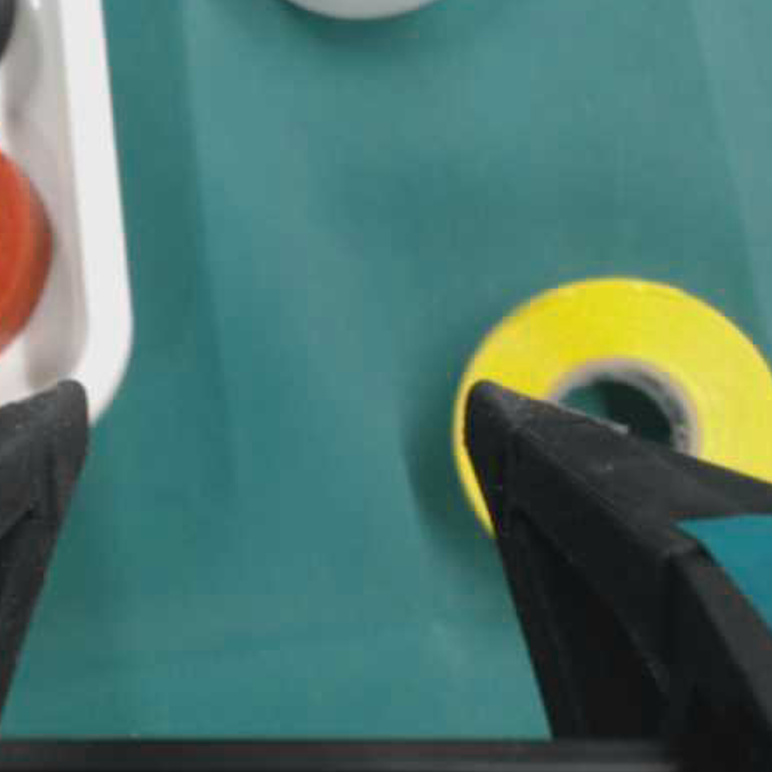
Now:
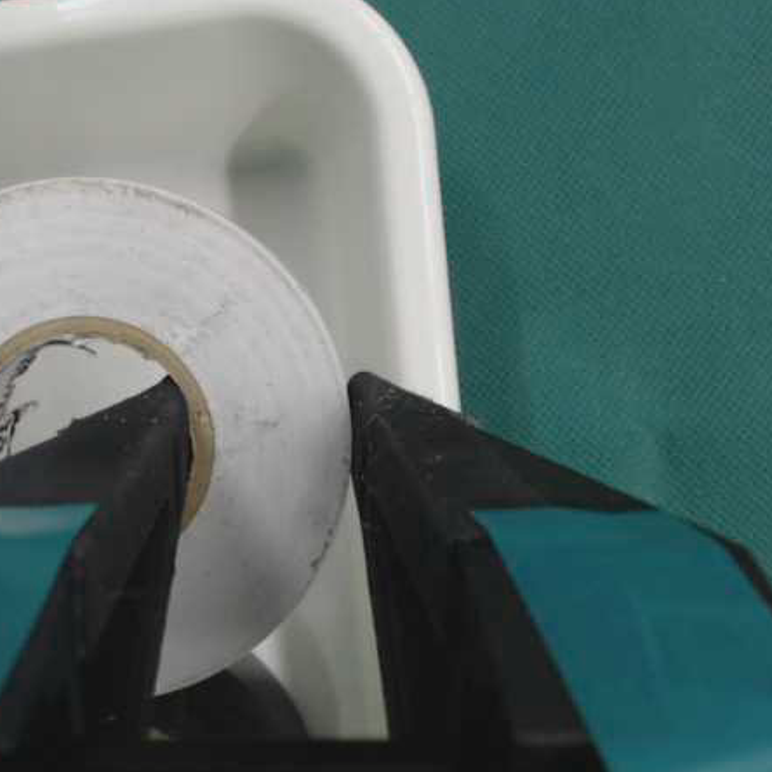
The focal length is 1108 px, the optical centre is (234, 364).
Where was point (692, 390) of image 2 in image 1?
out of view
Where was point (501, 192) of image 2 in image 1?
out of view
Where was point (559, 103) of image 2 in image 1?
out of view
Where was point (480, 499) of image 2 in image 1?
on the gripper
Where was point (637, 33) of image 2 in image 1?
out of view
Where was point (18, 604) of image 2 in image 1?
on the gripper
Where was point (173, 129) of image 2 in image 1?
out of view
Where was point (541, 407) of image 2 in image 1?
out of view
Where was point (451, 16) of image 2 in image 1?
out of view
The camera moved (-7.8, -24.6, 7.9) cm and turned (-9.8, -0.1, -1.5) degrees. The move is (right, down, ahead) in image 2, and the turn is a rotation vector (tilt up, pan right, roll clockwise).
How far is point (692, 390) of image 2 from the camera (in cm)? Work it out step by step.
In image 1: out of view, so can't triangulate
Depth by eye ≈ 21.3 cm
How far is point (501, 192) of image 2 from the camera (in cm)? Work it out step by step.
In image 1: out of view, so can't triangulate
Depth by eye ≈ 21.9 cm
